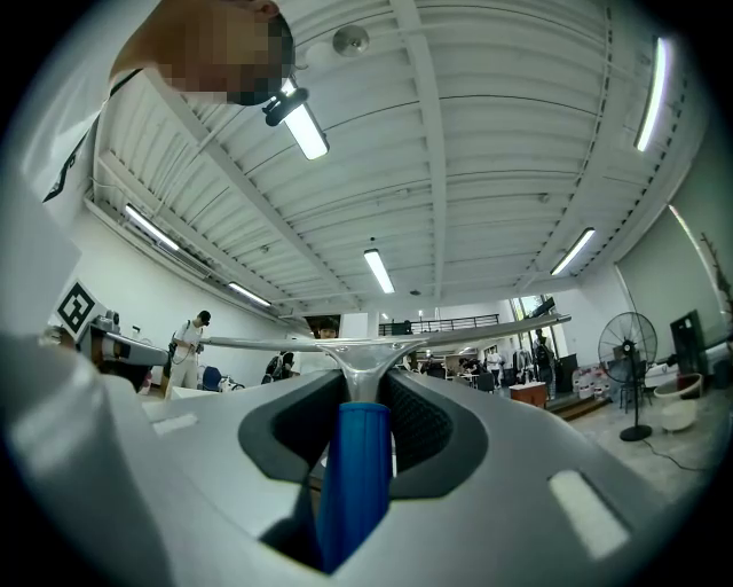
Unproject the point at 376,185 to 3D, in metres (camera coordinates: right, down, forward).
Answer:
(0.092, -1.063, 1.620)

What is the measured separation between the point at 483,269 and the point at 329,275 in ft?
9.483

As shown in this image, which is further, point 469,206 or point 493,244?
point 493,244

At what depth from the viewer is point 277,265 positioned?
3.099 metres

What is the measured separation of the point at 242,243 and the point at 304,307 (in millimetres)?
2591

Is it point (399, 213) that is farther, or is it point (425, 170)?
point (399, 213)

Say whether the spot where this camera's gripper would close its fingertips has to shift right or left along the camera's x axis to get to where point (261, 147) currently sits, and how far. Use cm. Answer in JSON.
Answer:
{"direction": "left", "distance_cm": 99.7}

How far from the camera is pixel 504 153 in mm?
1105

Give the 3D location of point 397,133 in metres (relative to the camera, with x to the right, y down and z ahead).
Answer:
(0.257, -1.299, 1.149)

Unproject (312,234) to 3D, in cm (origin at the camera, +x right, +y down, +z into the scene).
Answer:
(-77.9, -76.8, 232.4)

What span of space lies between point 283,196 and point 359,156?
0.986m

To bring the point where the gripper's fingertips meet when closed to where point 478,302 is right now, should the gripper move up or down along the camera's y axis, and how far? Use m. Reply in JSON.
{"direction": "down", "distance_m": 0.247}

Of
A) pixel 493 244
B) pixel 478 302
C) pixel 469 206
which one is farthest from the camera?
pixel 478 302

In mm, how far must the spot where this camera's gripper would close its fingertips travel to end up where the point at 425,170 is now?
1866

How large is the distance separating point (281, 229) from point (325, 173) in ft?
3.171

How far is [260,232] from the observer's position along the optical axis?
7.478 feet

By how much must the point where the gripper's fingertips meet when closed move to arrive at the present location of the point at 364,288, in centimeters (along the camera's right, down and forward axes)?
(-4.7, -6.4, 367.6)

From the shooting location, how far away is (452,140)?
1132mm

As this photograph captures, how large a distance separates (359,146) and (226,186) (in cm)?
163.0

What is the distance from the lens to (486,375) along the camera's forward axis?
10.383 feet

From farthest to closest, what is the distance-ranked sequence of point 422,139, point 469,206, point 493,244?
point 493,244
point 469,206
point 422,139

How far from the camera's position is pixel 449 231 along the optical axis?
2.112m

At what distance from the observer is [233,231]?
223.3cm

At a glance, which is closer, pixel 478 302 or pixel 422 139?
pixel 422 139

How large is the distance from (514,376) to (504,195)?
6758 mm

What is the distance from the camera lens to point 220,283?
387.7 cm

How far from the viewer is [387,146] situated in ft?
4.123
